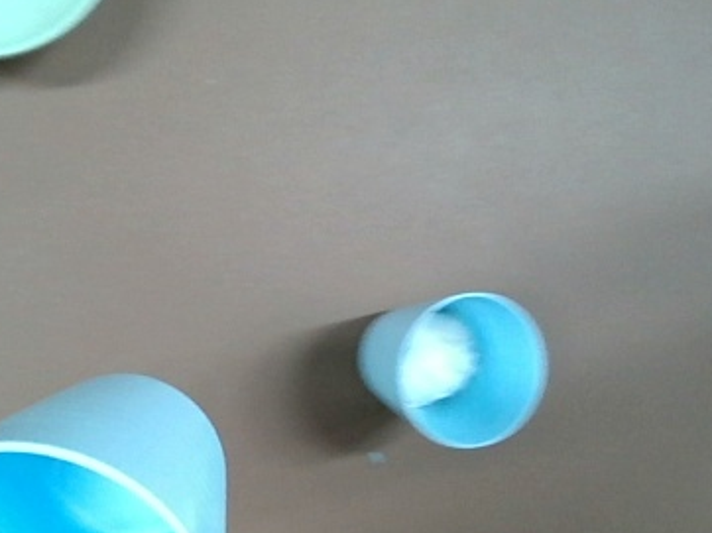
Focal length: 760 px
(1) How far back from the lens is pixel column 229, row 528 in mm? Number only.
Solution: 417
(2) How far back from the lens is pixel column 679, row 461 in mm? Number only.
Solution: 519
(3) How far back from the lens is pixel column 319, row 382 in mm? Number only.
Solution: 436
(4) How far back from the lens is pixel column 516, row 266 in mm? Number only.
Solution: 478
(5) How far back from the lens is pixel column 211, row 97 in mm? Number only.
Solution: 414
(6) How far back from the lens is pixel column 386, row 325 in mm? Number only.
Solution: 421
